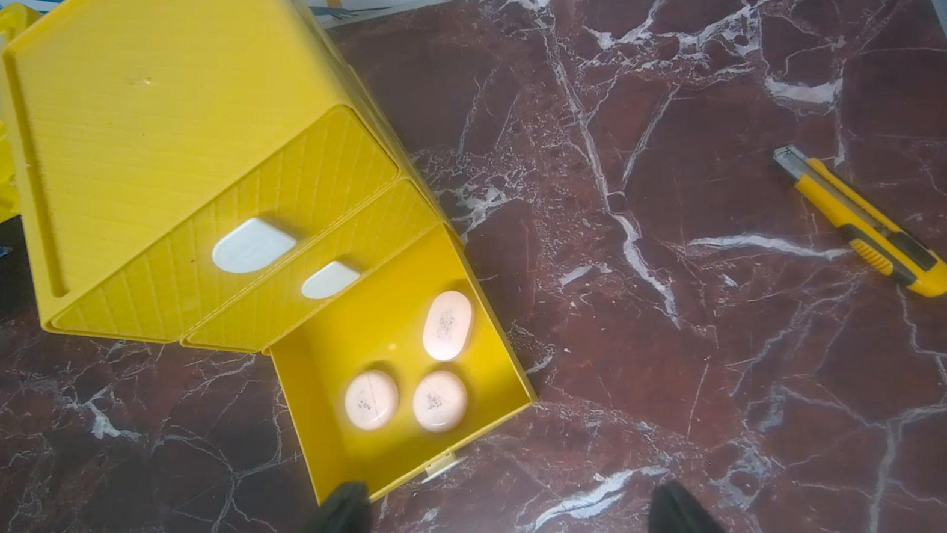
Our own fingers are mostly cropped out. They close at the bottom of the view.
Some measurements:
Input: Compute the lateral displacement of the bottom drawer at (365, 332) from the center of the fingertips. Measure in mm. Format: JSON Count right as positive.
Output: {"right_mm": -143}
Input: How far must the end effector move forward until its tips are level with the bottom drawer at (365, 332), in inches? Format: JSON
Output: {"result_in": 10.8}
